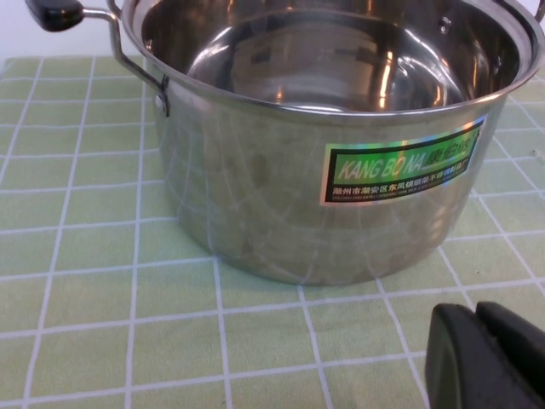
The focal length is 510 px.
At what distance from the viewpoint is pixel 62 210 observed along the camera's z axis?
0.346 metres

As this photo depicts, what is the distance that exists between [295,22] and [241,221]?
21.6 centimetres

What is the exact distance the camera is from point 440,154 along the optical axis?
24.6 centimetres

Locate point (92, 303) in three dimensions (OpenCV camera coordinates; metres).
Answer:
(-0.099, 0.052, 0.288)

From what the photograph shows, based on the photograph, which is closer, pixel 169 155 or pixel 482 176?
pixel 169 155

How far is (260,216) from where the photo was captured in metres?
0.267

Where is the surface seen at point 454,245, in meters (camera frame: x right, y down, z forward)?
(0.119, 0.022, 0.333)

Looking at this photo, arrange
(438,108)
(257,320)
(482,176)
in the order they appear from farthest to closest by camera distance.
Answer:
(482,176)
(257,320)
(438,108)

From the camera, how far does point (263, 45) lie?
1.375 feet

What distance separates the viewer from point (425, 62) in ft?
1.275

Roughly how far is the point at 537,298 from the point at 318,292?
0.129 meters

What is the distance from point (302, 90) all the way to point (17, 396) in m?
0.310

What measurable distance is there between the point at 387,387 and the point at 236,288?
9.8 cm

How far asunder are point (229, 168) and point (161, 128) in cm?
5.9

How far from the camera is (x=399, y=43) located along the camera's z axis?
40.2cm

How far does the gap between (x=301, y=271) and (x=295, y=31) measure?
0.728 ft

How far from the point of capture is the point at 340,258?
0.284 m

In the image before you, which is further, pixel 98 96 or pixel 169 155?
pixel 98 96

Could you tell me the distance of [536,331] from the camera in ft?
0.315

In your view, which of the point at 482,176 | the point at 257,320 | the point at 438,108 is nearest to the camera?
the point at 438,108

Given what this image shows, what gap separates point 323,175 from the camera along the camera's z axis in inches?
9.38

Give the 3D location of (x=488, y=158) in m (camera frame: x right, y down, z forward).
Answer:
(0.172, -0.041, 0.406)

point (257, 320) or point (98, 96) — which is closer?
point (257, 320)
